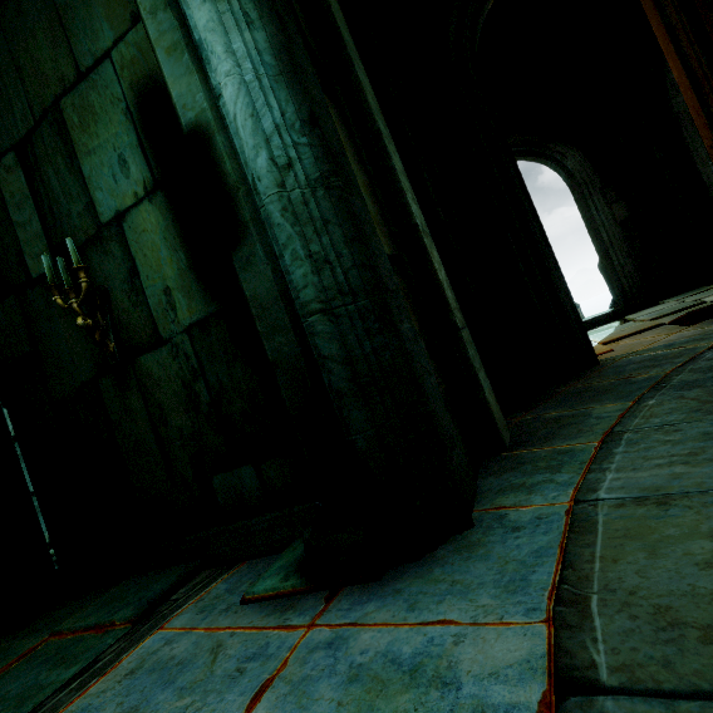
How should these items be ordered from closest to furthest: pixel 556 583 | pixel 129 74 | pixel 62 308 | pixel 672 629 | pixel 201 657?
pixel 672 629, pixel 556 583, pixel 201 657, pixel 129 74, pixel 62 308

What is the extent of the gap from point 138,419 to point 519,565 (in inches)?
116

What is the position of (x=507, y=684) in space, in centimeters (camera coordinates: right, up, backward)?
(39, -83, -103)

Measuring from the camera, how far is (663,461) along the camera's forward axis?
5.90ft

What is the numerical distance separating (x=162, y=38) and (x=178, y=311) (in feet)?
5.40

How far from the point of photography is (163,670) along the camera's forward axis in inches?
69.0

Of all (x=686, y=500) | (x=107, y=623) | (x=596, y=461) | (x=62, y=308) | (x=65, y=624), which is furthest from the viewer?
(x=62, y=308)

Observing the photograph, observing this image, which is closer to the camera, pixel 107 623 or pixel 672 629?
pixel 672 629

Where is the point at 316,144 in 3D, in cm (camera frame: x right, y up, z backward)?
(-19, 105, -198)

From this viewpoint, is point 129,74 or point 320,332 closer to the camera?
point 320,332

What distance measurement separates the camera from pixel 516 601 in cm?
130

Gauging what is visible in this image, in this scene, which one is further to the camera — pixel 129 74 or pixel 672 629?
pixel 129 74

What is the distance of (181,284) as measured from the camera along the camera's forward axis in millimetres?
2981

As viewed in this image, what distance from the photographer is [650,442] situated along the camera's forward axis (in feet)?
6.67

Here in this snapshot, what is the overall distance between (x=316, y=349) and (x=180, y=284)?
1.60 meters

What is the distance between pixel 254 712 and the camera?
4.25ft

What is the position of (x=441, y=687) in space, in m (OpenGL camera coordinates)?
(0.23, -0.89, -1.10)

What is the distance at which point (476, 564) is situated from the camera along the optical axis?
1.60 m

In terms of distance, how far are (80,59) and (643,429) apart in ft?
15.5

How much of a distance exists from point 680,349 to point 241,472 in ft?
13.2

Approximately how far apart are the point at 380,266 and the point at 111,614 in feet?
8.60

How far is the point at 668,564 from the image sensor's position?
1.20 meters

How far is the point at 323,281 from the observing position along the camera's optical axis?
1887 mm
